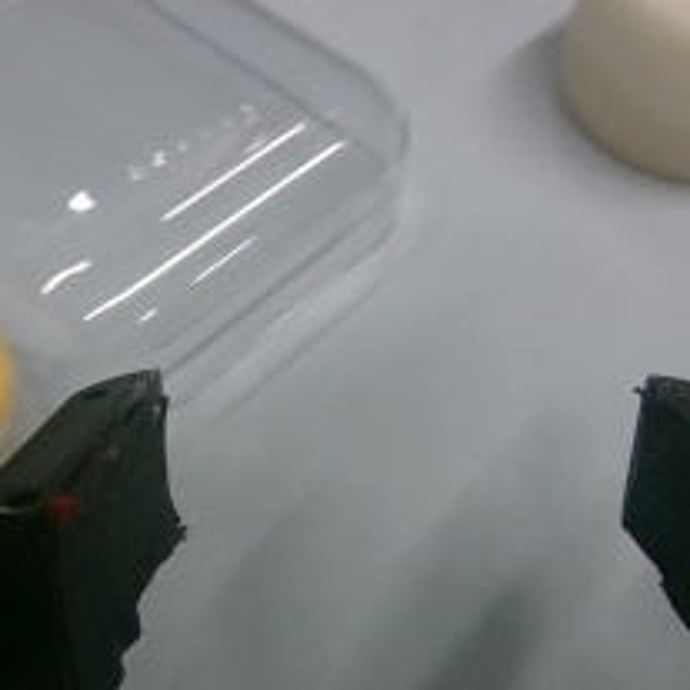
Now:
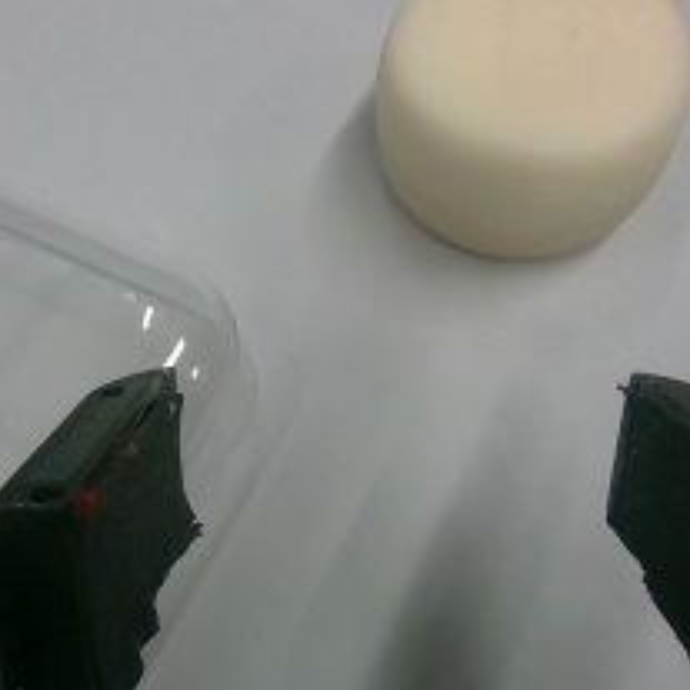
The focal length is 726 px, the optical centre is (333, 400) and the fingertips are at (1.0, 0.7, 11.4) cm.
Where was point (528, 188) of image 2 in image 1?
out of view
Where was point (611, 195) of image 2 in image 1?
out of view
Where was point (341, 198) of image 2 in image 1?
[516, 94]
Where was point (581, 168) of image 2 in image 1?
out of view
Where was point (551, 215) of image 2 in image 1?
out of view
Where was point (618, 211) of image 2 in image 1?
out of view
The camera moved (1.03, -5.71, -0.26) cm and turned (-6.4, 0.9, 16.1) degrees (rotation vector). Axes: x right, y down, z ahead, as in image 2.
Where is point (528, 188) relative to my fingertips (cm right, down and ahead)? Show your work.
Same point in image 1: out of view, so can't triangulate
Estimated depth ≈ 13.9 cm
Right of the camera = (x - centre x) · depth / focal length = (528 - 333) · 13.9 / 726 = 3.7 cm
Down from the camera = (y - centre y) · depth / focal length = (188 - 400) · 13.9 / 726 = -4.1 cm
From the fingertips = (right, down, depth) - fingertips = (3.7, -4.1, 13.9) - (1.0, 0.7, 11.4) = (2.7, -4.8, 2.5) cm
Would closing now pinch that exact spot? no
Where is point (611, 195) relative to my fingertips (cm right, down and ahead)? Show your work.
Same point in image 1: out of view, so can't triangulate
Estimated depth ≈ 14.2 cm
Right of the camera = (x - centre x) · depth / focal length = (611 - 333) · 14.2 / 726 = 5.4 cm
Down from the camera = (y - centre y) · depth / focal length = (195 - 400) · 14.2 / 726 = -4.0 cm
From the fingertips = (right, down, depth) - fingertips = (5.4, -4.0, 14.2) - (1.0, 0.7, 11.4) = (4.4, -4.7, 2.8) cm
Would closing now pinch that exact spot? no
